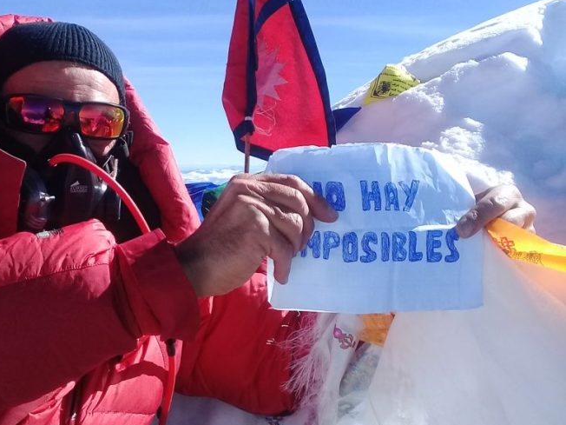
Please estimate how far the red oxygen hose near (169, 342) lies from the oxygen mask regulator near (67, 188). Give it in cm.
20.3
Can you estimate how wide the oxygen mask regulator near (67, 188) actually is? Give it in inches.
4.3
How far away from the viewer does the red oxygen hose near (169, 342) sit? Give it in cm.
75.2
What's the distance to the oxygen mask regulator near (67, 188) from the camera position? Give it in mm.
728
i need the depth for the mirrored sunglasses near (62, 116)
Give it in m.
0.750
